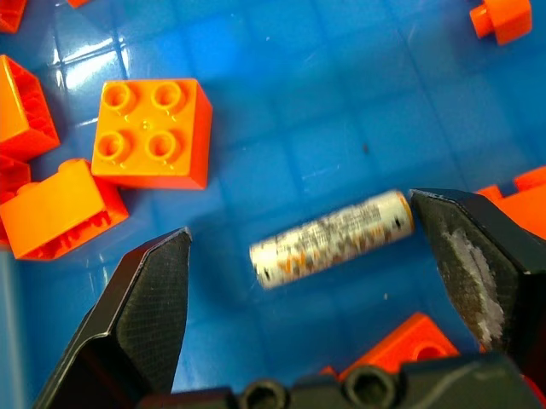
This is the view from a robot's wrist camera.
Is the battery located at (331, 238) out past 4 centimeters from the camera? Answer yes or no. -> yes
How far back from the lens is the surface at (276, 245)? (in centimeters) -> 9.8 centimeters
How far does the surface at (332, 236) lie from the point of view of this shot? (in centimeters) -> 9.6 centimeters
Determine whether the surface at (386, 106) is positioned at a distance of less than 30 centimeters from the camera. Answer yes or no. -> yes
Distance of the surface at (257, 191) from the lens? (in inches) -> 4.4 inches
